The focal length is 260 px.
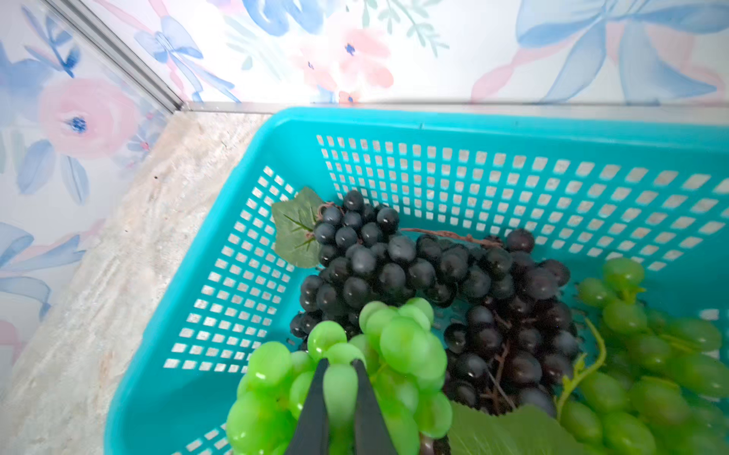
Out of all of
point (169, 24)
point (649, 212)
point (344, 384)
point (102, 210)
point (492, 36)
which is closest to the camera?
point (344, 384)

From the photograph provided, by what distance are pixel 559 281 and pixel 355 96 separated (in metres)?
0.288

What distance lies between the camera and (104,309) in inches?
13.10

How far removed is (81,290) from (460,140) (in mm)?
512

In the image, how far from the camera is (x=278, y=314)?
23.6cm

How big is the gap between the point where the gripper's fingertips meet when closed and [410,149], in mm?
131

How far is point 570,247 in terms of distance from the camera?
18.2 centimetres

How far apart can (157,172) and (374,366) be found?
474 millimetres

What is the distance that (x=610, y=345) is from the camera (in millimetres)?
162

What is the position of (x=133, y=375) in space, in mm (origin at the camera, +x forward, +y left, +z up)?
(154, 129, -83)

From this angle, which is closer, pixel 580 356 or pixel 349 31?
pixel 580 356

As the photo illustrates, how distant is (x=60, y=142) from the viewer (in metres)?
0.430

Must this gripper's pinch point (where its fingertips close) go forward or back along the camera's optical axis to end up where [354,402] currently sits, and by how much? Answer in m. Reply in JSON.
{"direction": "back", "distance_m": 0.022}

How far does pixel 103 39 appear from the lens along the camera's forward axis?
1.385ft

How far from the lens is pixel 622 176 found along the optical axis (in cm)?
12.9

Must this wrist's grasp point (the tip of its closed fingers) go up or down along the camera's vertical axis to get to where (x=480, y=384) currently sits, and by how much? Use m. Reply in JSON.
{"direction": "down", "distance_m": 0.032}

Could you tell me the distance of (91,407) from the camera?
0.279m

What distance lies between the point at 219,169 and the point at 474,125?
342 mm

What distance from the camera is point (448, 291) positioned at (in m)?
0.178

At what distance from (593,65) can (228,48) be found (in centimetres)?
40.5

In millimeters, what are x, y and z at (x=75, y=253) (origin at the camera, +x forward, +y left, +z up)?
(466, 499, -44)

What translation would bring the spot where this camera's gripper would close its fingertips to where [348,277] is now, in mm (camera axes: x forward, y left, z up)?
(81, 1, 18)

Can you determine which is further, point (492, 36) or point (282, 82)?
point (282, 82)

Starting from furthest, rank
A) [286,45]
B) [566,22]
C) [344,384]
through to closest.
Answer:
[286,45], [566,22], [344,384]

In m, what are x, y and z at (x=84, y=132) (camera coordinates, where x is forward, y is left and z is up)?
(0.449, 0.464, 0.156)

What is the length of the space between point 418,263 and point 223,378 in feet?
0.568
